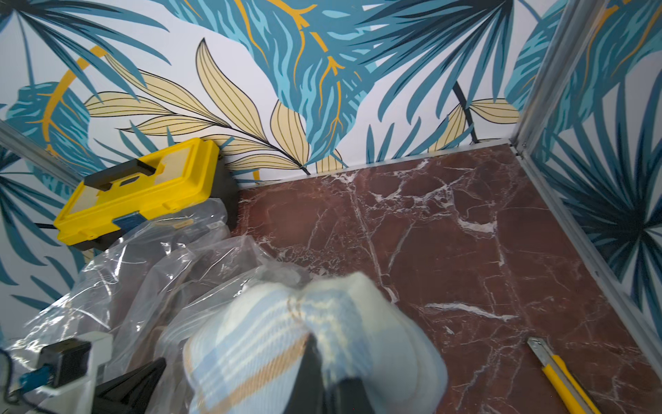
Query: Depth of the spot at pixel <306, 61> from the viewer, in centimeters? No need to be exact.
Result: around 45 cm
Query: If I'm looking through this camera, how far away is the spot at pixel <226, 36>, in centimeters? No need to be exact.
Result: around 43 cm
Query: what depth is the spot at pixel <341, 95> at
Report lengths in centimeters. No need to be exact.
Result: around 50 cm
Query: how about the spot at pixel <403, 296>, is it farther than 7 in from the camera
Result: yes
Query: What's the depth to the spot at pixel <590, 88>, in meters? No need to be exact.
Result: around 0.39 m
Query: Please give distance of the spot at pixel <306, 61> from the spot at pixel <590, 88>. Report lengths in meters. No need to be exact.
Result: around 0.49 m
